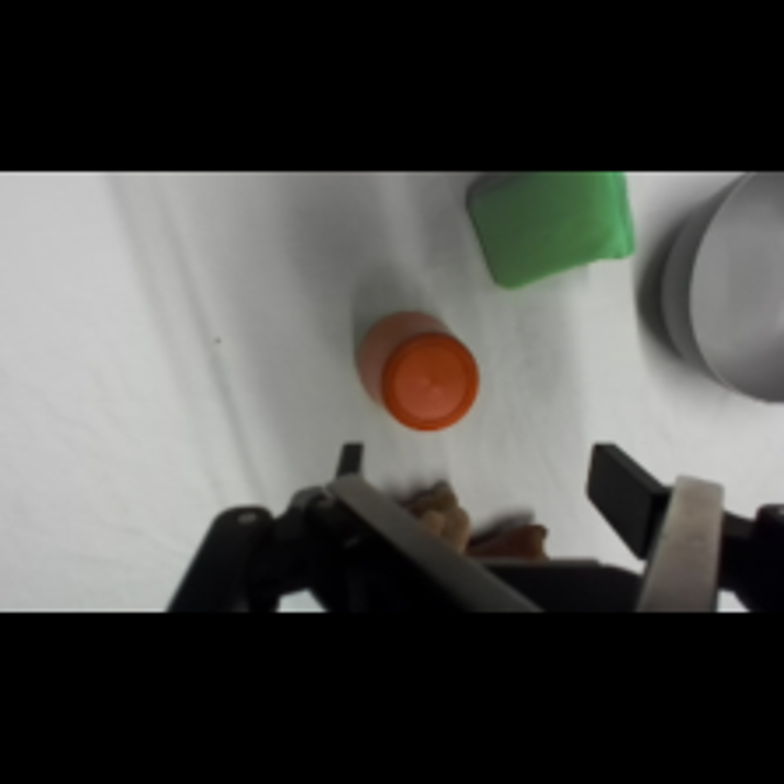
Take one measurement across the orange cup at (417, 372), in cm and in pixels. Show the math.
True span ≈ 5.5 cm
Opposite edges: (385, 405), (452, 338)
Apparent span = √((452 − 385)² + (405 − 338)²) = 95 px
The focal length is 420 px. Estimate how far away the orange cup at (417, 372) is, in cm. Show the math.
Distance from the camera = focal length × true span / apparent span = 420 × 5.5 / 95 = 24.3 cm
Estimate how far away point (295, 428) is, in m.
0.342
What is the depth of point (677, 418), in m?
0.369
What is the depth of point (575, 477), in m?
0.372
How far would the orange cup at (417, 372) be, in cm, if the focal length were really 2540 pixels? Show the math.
Distance from the camera = focal length × true span / apparent span = 2540 × 5.5 / 95 = 147.1 cm
